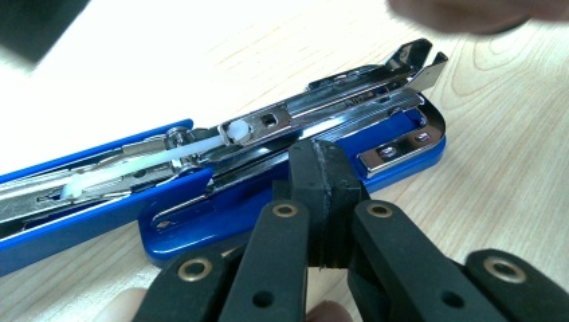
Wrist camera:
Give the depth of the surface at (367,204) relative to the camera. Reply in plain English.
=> About 2.8 inches from the camera.
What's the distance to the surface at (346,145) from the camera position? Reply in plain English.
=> About 4.6 inches from the camera.
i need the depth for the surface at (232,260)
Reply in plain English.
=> About 2.4 inches from the camera.
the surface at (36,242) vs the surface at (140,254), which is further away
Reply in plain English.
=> The surface at (140,254), it's more distant.
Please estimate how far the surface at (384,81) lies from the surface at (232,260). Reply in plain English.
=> Roughly 3.8 inches.
